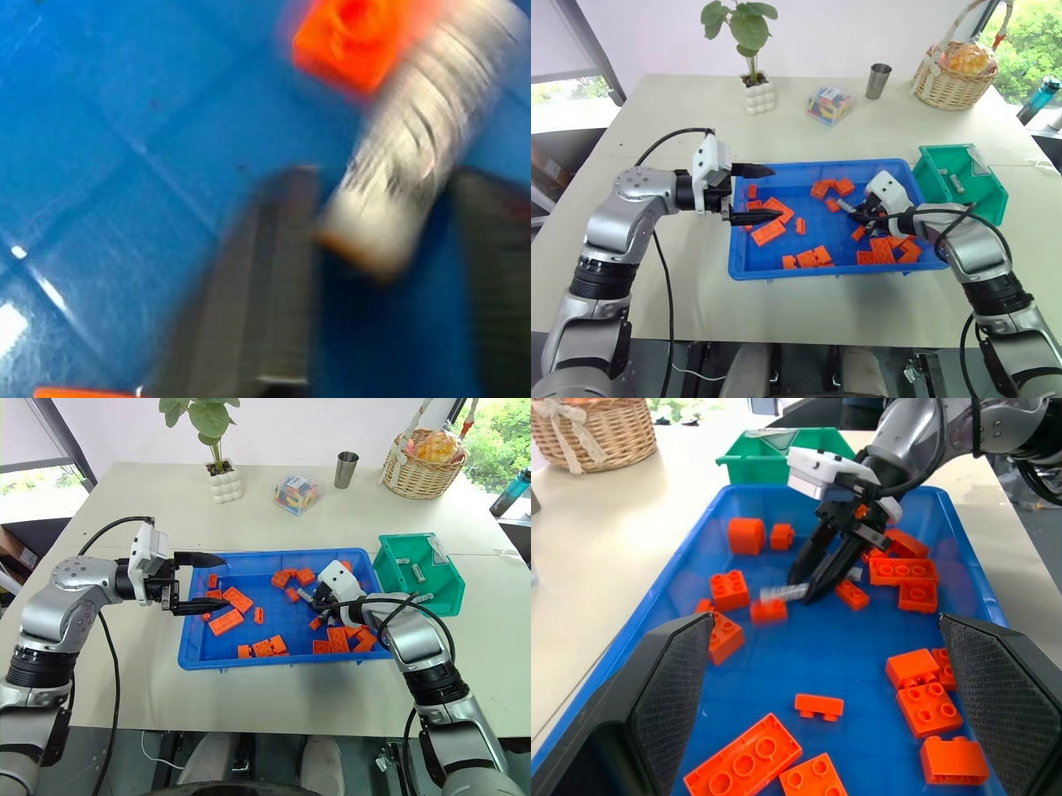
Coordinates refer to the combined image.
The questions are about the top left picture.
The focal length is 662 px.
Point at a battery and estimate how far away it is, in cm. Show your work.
Pixel: (421, 127)
Edges: (376, 96), (469, 147)
Apparent size = sqrt((469 - 376)**2 + (147 - 96)**2) = 106 px
True size ~ 1.7 cm
Distance = focal length * true size / apparent size = 662 * 1.7 / 106 = 10.6 cm
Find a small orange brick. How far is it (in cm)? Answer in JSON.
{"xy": [358, 18], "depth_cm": 11.0}
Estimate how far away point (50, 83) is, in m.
0.119
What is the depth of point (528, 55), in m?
0.115
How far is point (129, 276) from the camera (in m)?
0.107
